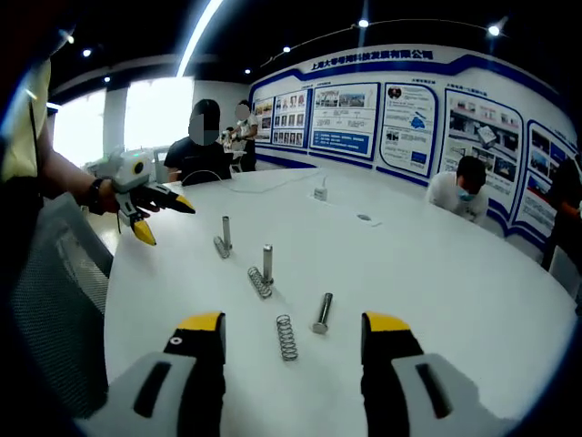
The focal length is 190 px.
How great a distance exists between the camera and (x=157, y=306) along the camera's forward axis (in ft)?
0.597

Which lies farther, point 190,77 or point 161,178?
point 190,77

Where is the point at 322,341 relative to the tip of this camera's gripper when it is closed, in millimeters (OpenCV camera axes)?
(26, 63, 51)

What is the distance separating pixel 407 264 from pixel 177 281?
39.3 cm

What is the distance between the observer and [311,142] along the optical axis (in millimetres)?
2927

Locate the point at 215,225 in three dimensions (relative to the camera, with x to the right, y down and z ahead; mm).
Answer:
(-174, 1, 397)

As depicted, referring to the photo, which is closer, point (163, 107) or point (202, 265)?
point (202, 265)

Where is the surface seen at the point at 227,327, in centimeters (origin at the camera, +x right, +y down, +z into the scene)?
(-7.3, 11.3, 18.1)

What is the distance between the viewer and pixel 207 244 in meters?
0.327

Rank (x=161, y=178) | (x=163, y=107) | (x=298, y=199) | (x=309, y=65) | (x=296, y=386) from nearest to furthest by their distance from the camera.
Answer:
1. (x=296, y=386)
2. (x=298, y=199)
3. (x=161, y=178)
4. (x=309, y=65)
5. (x=163, y=107)

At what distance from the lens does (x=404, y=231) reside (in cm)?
45.0

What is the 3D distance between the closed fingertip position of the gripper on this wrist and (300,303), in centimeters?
10.7

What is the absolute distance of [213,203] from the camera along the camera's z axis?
0.520 meters

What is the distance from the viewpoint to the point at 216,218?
43.0 cm

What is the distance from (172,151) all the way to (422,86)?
7.934 feet

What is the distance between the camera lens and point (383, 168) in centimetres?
209.8

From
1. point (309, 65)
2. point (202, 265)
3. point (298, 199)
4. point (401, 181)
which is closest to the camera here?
point (202, 265)

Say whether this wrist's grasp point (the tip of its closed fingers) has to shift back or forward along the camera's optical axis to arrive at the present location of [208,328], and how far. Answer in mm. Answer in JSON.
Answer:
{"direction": "back", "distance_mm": 43}

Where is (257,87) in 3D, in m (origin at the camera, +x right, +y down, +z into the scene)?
(-0.884, -3.333, 3.739)

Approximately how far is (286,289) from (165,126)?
4.738 m

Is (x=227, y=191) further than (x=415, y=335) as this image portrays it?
Yes

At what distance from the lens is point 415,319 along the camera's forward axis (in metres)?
0.198

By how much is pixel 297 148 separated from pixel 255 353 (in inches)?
134.24

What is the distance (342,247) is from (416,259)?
6.38 inches

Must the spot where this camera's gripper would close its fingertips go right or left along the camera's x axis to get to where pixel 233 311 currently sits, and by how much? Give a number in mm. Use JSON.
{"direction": "left", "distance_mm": 76}

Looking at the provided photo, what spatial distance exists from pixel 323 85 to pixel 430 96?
167.7cm

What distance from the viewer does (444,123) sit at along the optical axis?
130.7 centimetres
